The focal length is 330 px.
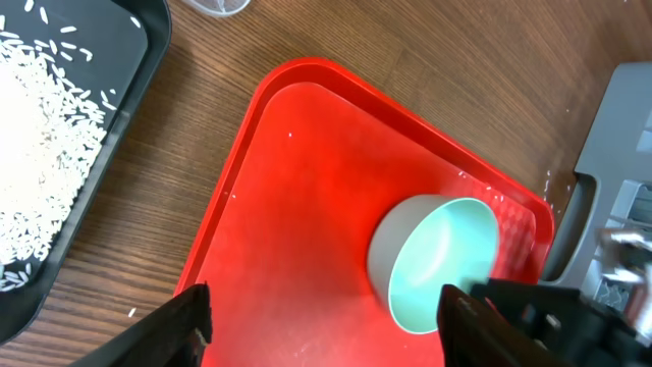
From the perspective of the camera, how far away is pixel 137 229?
0.657ft

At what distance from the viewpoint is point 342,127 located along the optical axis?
0.829 ft

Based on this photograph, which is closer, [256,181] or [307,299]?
[256,181]

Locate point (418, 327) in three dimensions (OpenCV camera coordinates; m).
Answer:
(0.080, 0.124, 0.286)

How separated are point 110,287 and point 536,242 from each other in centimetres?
44.6

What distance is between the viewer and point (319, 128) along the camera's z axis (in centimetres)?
24.4

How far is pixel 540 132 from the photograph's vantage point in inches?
15.01

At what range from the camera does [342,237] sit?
0.887ft

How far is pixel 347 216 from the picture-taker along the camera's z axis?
0.885 feet

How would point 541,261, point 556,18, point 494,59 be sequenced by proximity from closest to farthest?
1. point 494,59
2. point 556,18
3. point 541,261

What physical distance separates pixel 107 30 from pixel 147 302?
0.161 meters

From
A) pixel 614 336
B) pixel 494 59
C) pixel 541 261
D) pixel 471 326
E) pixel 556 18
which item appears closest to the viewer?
pixel 471 326

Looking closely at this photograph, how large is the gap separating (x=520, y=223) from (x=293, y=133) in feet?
1.005

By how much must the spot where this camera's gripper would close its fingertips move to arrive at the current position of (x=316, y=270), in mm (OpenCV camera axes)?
(-7, 35, 169)

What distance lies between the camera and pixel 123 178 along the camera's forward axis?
0.193m

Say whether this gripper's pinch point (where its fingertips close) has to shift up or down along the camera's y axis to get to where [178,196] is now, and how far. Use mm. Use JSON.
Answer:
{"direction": "up", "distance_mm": 26}

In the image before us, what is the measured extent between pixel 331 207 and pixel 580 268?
13.33 inches

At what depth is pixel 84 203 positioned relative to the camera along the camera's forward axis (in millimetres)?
164

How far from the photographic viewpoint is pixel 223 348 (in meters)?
0.238

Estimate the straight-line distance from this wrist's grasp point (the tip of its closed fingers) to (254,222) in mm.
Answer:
146

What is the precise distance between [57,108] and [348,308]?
246 mm

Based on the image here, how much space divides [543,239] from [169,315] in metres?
0.452

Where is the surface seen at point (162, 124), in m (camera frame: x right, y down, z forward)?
(-0.098, -0.036, 0.197)

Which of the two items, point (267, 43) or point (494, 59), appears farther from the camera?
point (494, 59)

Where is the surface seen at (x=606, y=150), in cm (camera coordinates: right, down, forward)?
(35.2, -4.3, 41.1)

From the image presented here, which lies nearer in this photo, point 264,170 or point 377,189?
point 264,170

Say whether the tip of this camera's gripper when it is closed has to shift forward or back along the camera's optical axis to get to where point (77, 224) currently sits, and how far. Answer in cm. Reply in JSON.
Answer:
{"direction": "forward", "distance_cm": 6.0}
